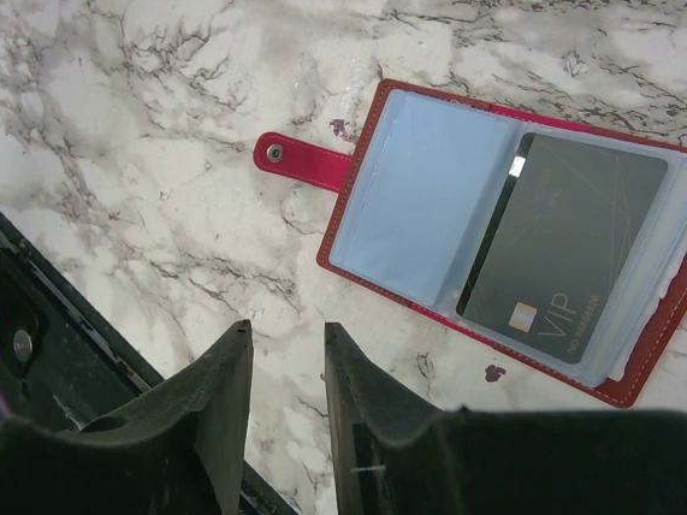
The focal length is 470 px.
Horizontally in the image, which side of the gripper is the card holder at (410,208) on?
right
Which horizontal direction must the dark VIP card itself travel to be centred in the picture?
left
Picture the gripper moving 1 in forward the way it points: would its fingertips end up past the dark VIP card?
no
